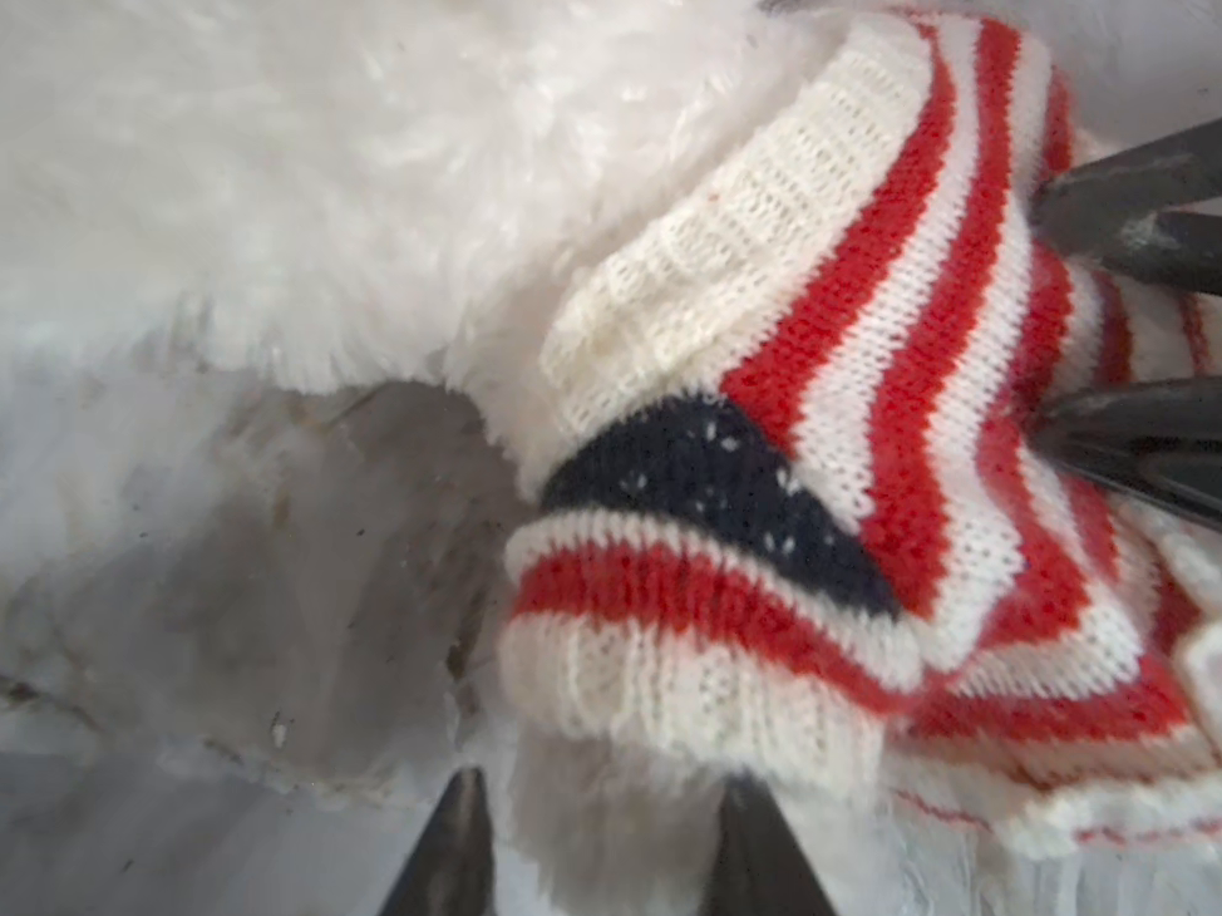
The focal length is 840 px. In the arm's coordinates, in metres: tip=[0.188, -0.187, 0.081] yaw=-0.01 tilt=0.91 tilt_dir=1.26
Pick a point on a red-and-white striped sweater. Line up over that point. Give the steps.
Red-and-white striped sweater: at (831, 596)
Spot straight below the gripper: (594, 830)
Error right in the image ≈ 0.022 m
Error up in the image ≈ 0.022 m
Image right, in the arm's axes = (cos(yaw), sin(yaw)) = (cos(-0.01), sin(-0.01)) = (1.000, -0.010)
Image up, in the arm's axes = (-sin(yaw), cos(yaw)) = (0.010, 1.000)
Move = error right * image right + error up * image up = 0.022 * (1.000, -0.010) + 0.022 * (0.010, 1.000) = (0.022, 0.022) m
New position = tip + move = (0.188, -0.187) + (0.022, 0.022) = (0.210, -0.165) m
Length of the move = sqrt(0.022^2 + 0.022^2) = 0.031 m
Lined up to begin with (within 0.02 m)? 0.031 >= 0.02, so no
